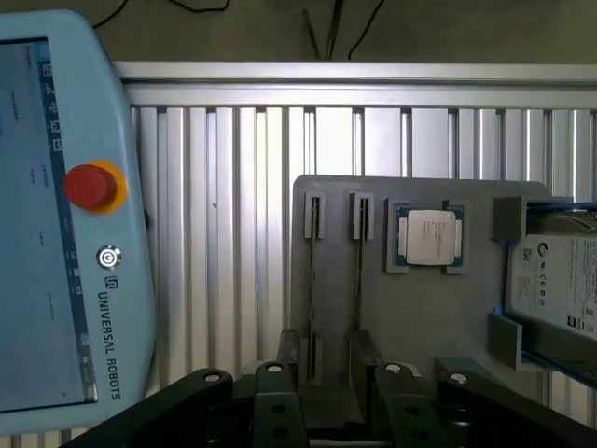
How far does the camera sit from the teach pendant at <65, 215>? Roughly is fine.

26 cm

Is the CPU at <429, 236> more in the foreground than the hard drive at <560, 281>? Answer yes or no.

no

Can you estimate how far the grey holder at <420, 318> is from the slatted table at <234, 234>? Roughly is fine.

16 cm

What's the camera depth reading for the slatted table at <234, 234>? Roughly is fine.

30 cm

